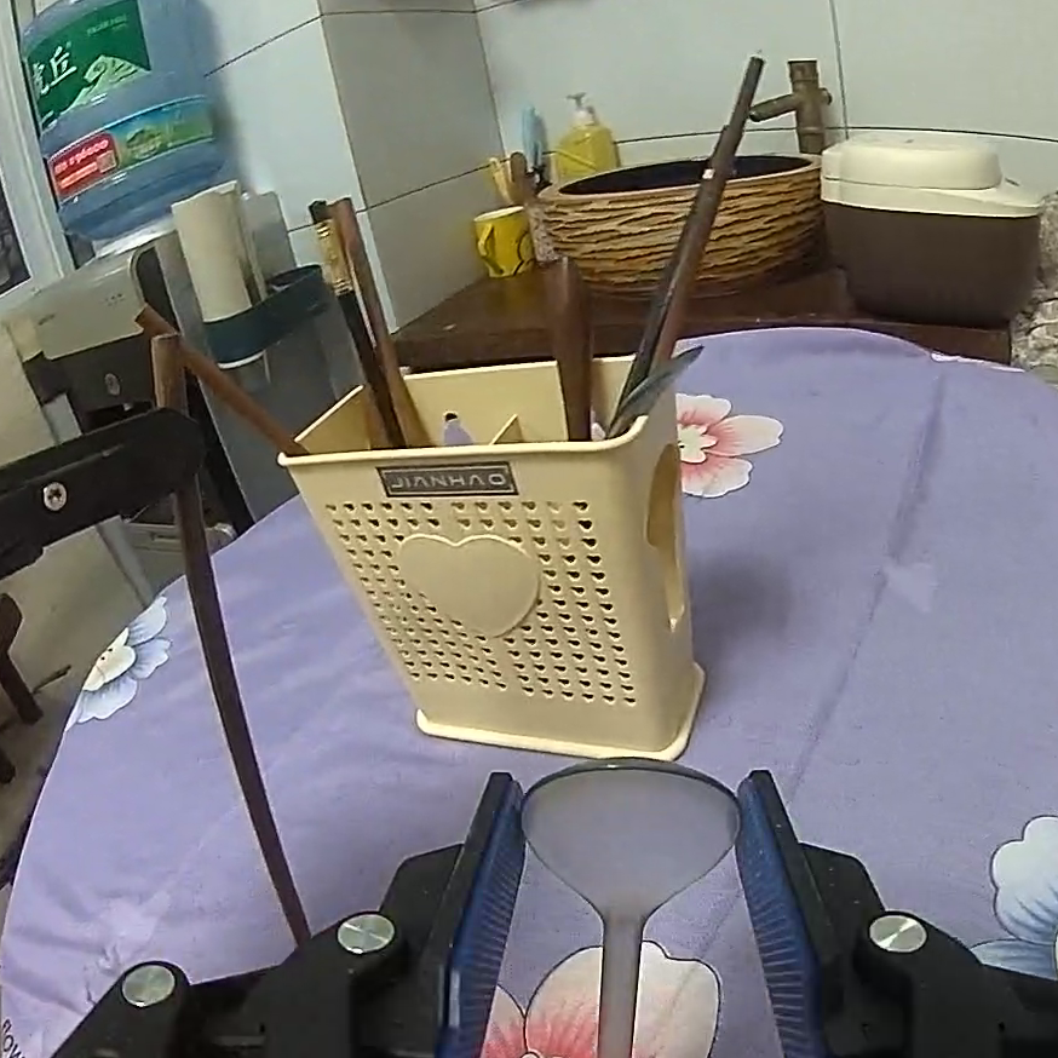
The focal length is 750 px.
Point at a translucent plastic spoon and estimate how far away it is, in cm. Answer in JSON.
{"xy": [630, 854], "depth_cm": 11.7}
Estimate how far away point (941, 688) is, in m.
0.32
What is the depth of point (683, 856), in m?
0.12
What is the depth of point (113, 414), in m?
0.88
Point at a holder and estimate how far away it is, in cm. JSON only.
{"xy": [527, 599], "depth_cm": 26.8}
